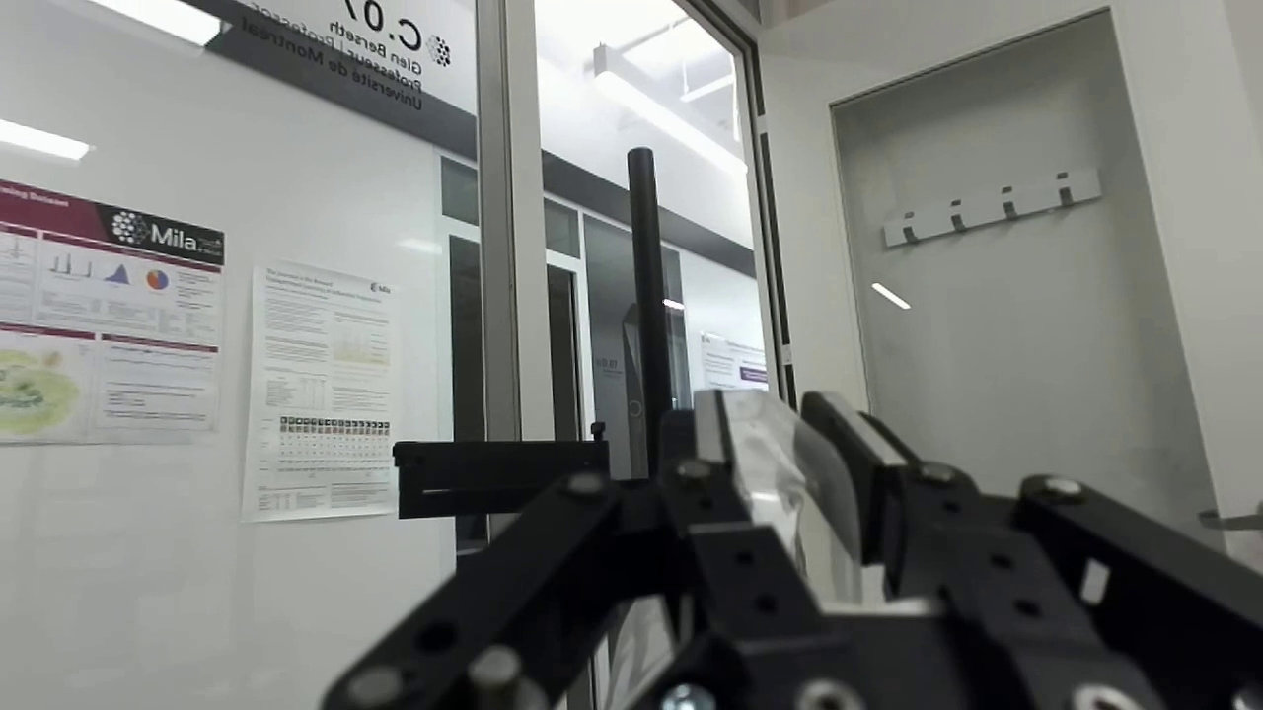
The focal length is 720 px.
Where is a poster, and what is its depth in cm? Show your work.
Pixel: (110, 319)
Edge pixels: (112, 206), (112, 443)
Size in the image = 443 - 206 = 237 px
Real size: about 65.7 cm
Distance from the camera = focal length * real size / size in the image = 720 * 65.7 / 237 = 199.6 cm
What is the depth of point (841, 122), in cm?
226.5
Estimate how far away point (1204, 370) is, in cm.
149.9
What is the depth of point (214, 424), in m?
2.170
